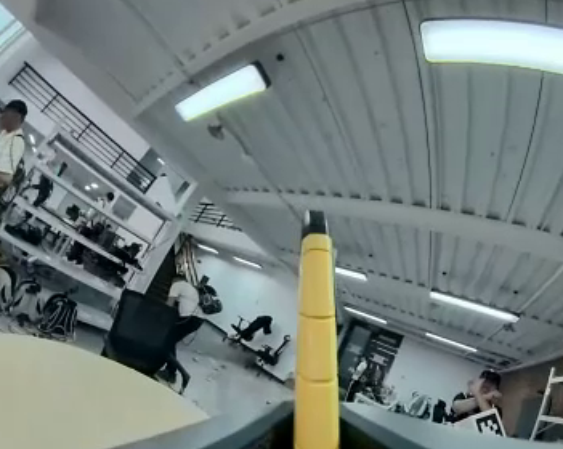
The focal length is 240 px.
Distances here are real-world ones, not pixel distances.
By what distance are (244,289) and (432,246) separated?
4.50 m

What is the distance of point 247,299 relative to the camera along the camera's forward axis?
5.72 metres

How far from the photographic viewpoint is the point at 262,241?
513.5cm

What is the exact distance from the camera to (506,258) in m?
2.02

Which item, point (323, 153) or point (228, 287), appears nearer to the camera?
point (323, 153)

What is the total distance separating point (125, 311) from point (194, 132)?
8.404 ft

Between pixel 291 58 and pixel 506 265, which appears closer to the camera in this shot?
pixel 291 58

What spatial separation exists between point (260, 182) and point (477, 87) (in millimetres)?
2825

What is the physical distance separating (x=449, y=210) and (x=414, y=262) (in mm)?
1340

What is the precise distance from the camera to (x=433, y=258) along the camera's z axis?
9.305 ft

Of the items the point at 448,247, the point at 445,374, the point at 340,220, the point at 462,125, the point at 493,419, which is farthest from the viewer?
the point at 445,374

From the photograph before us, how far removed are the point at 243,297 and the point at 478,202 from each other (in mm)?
5247

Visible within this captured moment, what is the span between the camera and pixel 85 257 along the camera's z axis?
5.30 metres

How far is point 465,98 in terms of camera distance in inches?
49.63

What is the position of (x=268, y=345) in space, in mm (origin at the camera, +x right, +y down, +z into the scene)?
(-333, 2699, 4990)

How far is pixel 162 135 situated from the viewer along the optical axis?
351.9cm

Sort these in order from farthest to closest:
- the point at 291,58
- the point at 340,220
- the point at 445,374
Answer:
the point at 445,374, the point at 340,220, the point at 291,58

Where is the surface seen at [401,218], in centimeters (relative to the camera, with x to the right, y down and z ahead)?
(121.5, -9.4, 232.0)

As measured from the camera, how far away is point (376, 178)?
233.2 centimetres

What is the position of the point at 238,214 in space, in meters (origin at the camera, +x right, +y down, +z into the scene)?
(-0.820, -0.207, 4.676)

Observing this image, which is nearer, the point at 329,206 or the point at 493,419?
the point at 493,419

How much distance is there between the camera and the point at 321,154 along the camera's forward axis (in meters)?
2.48

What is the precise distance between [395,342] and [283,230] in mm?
3614
